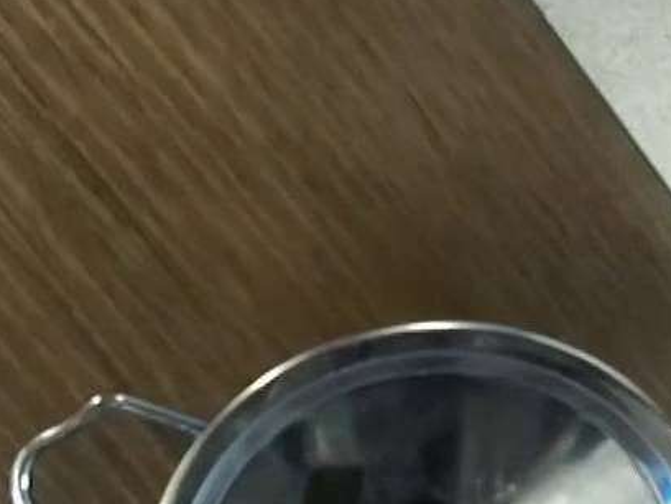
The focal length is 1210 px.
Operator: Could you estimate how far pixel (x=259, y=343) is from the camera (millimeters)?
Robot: 228
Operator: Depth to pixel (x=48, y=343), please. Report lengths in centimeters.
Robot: 23.0
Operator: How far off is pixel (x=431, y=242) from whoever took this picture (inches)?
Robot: 8.8
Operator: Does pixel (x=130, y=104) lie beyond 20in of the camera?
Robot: No
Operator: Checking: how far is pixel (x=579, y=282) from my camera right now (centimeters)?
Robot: 22.4
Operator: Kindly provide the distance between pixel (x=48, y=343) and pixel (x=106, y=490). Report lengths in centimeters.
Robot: 3.0
